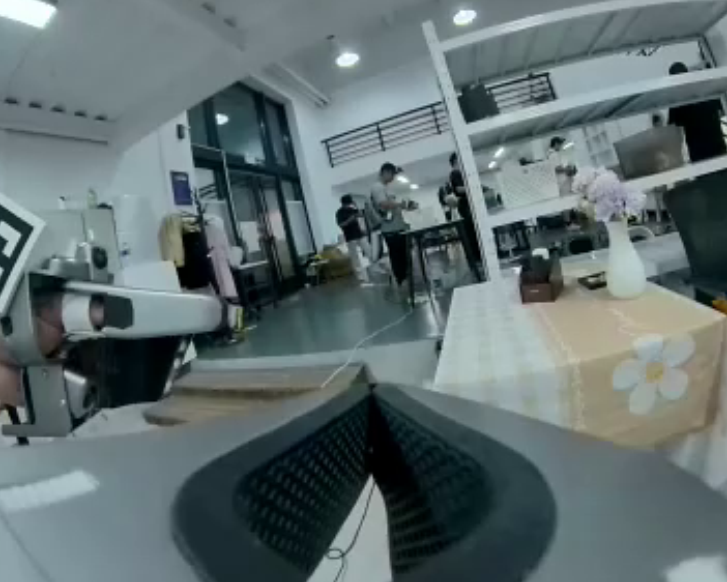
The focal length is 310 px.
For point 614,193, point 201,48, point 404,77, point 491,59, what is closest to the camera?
point 614,193

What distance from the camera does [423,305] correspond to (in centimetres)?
297.7

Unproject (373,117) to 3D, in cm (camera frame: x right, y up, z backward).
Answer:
(20.6, 370.2, -603.6)

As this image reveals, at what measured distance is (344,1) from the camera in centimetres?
164.8

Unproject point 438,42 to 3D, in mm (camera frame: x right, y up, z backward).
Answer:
(344, 1131, -1140)

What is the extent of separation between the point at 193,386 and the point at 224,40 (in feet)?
9.144

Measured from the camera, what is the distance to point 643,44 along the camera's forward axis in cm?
118.2

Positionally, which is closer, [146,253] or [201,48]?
[201,48]

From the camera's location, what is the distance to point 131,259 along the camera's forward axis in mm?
2543

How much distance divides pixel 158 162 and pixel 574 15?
164.20 inches

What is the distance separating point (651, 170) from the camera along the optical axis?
1246 millimetres

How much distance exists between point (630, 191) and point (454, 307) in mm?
662

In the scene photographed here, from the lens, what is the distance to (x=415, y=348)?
7.057 ft

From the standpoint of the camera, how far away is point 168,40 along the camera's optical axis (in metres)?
1.653

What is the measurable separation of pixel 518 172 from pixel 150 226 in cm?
332.8

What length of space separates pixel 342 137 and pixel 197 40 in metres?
4.873

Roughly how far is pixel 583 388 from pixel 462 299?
2.138ft

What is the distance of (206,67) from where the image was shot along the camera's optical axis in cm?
204.9

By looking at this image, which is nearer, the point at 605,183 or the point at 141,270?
the point at 605,183

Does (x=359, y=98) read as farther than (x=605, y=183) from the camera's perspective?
Yes

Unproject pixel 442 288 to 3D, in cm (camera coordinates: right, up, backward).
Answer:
(80.7, 1.0, -318.7)

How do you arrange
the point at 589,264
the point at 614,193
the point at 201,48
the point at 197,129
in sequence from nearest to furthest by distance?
1. the point at 614,193
2. the point at 589,264
3. the point at 201,48
4. the point at 197,129

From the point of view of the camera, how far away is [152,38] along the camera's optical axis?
1568mm
